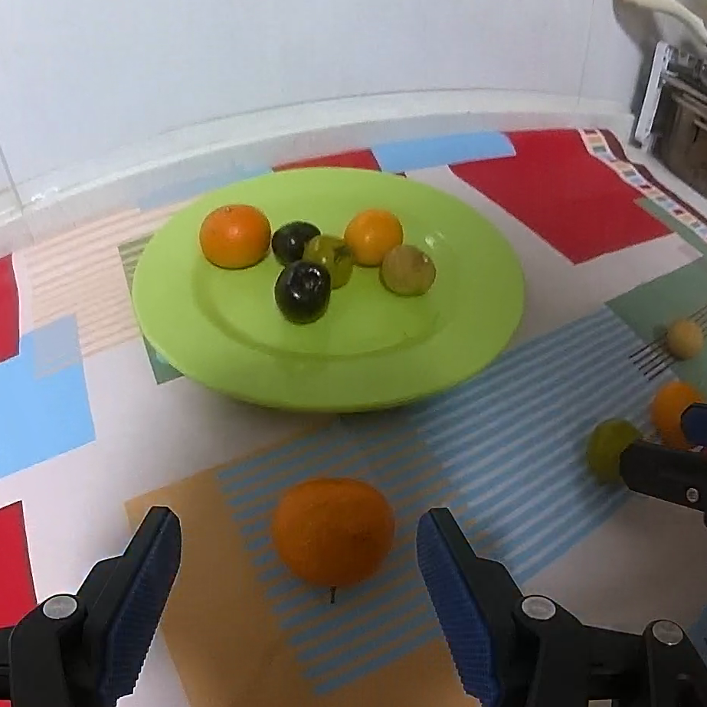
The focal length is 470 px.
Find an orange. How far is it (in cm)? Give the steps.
Location: (332, 527)
Opposite edges: (270, 533), (394, 533)
Apparent size = 394 - 270 = 124 px
Physical size ≈ 4.0 cm
Depth = focal length · physical size / apparent size = 470 · 4.0 / 124 = 15.2 cm
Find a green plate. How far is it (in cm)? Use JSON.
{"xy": [378, 348], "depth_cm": 22.4}
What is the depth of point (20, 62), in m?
0.21
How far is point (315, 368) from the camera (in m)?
0.21
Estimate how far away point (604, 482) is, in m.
0.18
